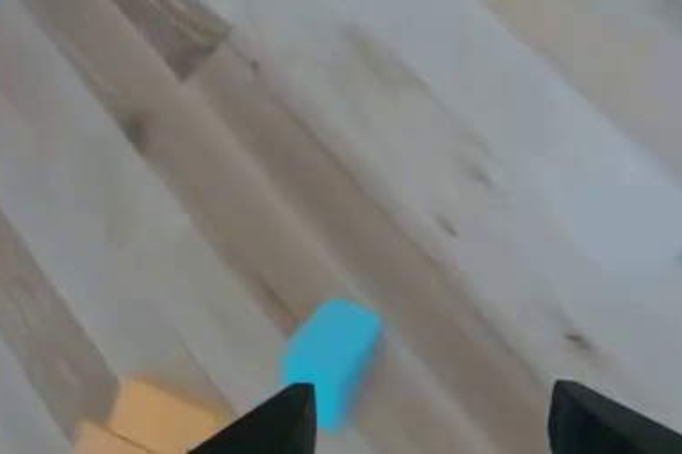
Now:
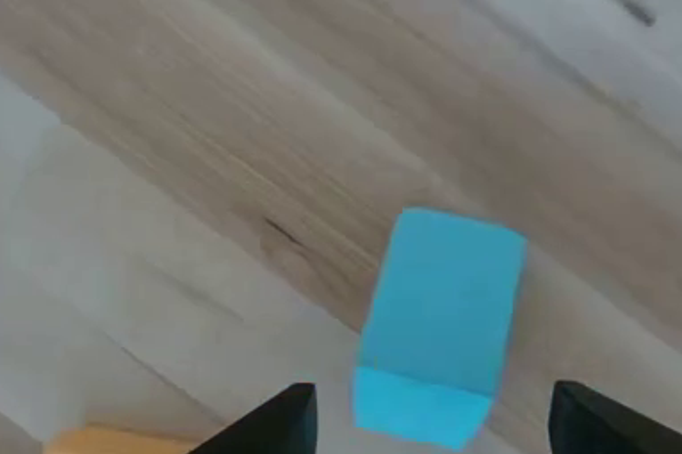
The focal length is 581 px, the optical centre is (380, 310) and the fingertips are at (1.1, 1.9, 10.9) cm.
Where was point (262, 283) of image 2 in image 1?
[259, 320]
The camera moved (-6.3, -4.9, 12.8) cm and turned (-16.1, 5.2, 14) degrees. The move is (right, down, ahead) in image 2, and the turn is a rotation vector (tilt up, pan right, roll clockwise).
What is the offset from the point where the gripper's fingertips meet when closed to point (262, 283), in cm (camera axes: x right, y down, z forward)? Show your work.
Same point in image 1: (259, 320)
Lens distortion: small
Without the rotation = (259, 320) rotated by (16.1, -5.2, -14) degrees = (184, 191)
Parallax in y = 191 - 283 = -92 px
Pixels from centre = 191 - 310 = -119 px
Depth = (focal length * move down - pixels from centre * move ahead) / parallax = (581 * (-4.9) - (-119) * 12.8) / (-92) = (-2846.9 - (-1523.2)) / (-92) = -1323.7 / (-92) = 14.4 cm
Right of the camera = (x - centre x) * depth / focal length = (262 - 380) * 14.4 / 581 = -2.9 cm
Down from the camera = (y - centre y) * depth / focal length = (283 - 310) * 14.4 / 581 = -0.7 cm
From the fingertips = (right, down, depth) - fingertips = (-2.9, -0.7, 14.4) - (1.1, 1.9, 10.9) = (-4.0, -2.6, 3.5) cm
If I closed now, would that point be between the fingertips? no
